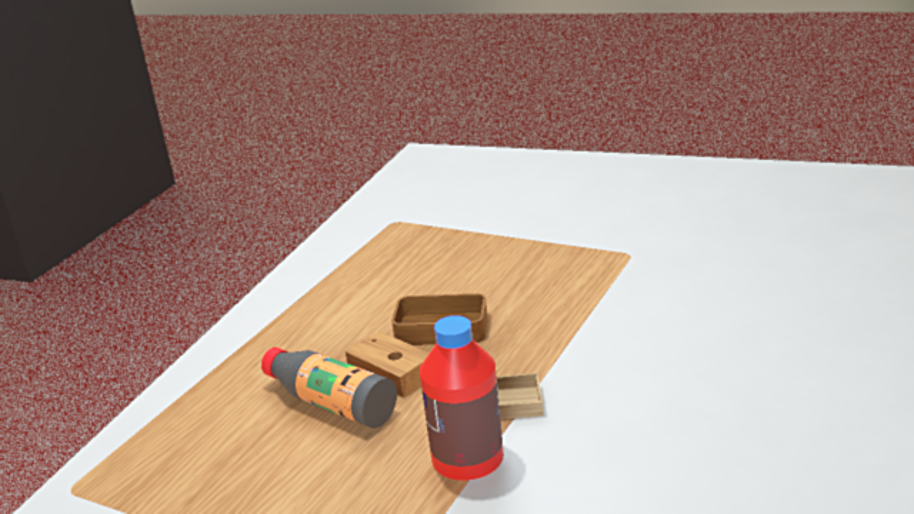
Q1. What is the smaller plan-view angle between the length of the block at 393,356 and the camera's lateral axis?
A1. 43°

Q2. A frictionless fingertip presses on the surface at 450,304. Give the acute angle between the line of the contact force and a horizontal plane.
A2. 0°

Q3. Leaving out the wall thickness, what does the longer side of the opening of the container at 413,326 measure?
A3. 4 inches

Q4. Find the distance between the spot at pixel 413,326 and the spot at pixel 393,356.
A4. 2 inches

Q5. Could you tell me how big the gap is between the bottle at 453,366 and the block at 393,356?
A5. 3 inches

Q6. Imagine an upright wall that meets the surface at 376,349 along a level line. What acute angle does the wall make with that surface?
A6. 90°

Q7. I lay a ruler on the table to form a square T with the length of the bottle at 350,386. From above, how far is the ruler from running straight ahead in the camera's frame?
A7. 37°

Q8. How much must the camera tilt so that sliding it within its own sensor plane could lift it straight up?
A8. 27°

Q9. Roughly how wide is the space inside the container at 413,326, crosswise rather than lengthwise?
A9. 2 inches

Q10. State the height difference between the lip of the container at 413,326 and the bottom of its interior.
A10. 1 inch

